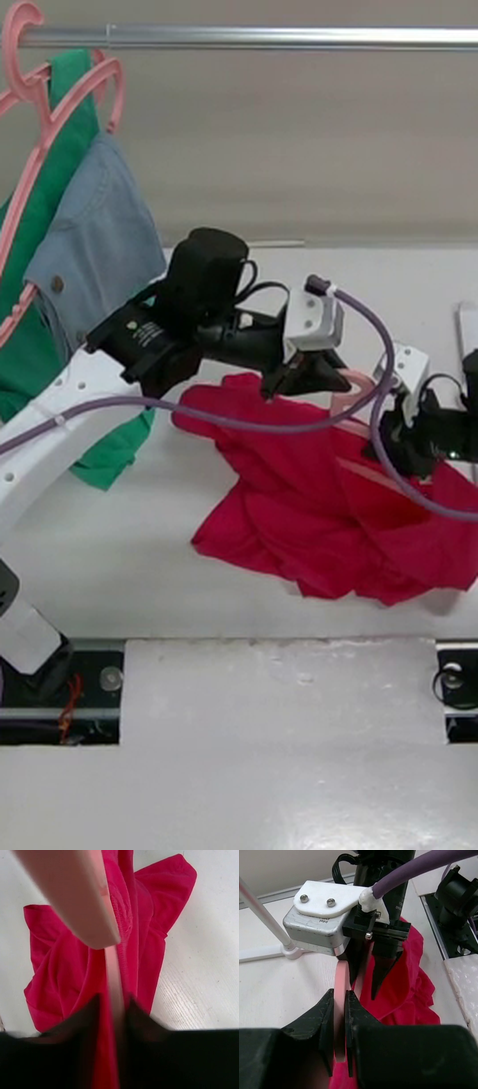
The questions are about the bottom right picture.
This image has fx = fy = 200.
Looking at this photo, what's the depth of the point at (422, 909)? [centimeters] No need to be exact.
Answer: 54 centimeters.
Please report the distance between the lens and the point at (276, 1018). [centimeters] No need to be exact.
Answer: 46 centimeters.
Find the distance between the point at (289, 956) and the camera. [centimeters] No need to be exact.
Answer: 51 centimeters.
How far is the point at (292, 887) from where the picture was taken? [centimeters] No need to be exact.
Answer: 66 centimeters.
